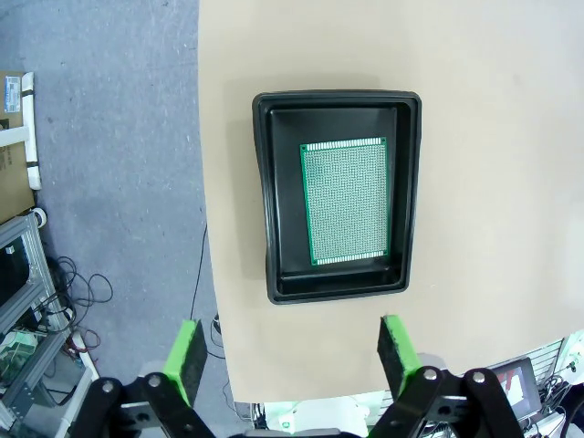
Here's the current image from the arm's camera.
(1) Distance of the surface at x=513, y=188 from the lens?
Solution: 31.9 centimeters.
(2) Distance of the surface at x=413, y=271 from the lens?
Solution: 34.2 centimeters.
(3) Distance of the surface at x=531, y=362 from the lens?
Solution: 64.1 centimeters.
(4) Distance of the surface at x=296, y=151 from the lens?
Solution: 28.4 centimeters.
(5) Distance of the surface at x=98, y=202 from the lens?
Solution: 114.3 centimeters.
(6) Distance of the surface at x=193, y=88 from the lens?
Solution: 103.4 centimeters.
